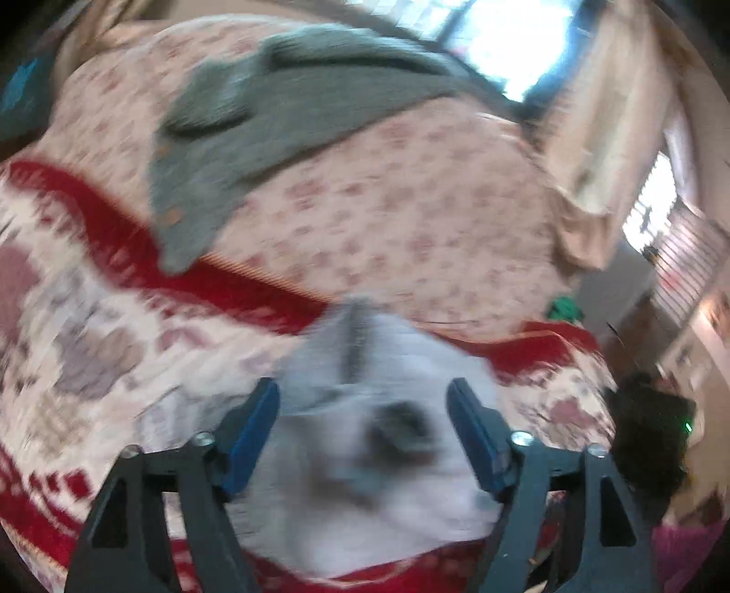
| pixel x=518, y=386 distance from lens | 0.602 m |
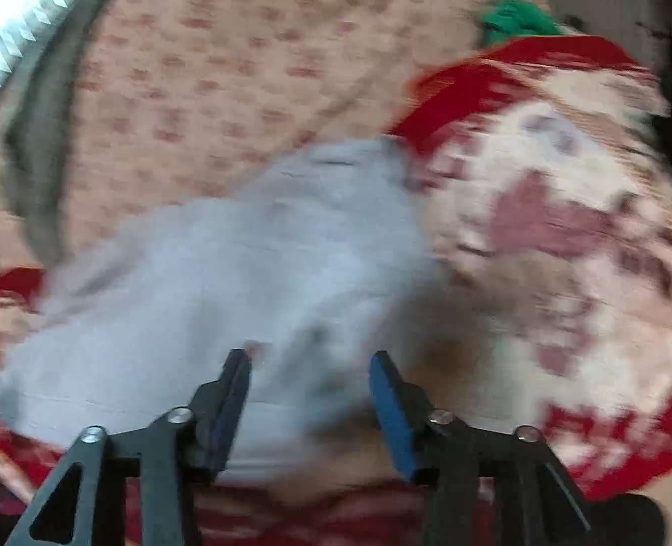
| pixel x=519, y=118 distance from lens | 0.240 m |
